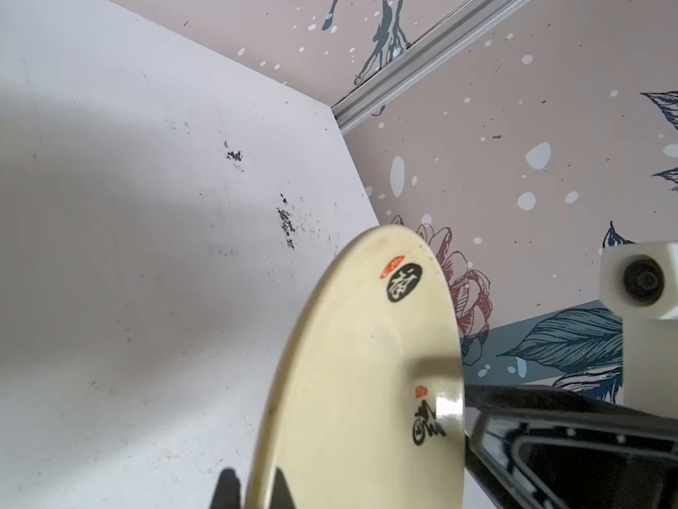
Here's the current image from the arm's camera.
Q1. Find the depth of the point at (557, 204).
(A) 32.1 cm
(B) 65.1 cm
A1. (B)

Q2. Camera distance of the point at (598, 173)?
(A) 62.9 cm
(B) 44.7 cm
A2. (A)

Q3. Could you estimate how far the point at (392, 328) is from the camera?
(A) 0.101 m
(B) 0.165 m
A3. (B)

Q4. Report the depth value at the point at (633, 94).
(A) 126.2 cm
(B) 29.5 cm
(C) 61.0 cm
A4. (C)

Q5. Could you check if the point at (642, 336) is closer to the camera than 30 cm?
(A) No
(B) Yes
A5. (B)

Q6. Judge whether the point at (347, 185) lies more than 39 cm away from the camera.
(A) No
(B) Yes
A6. (B)

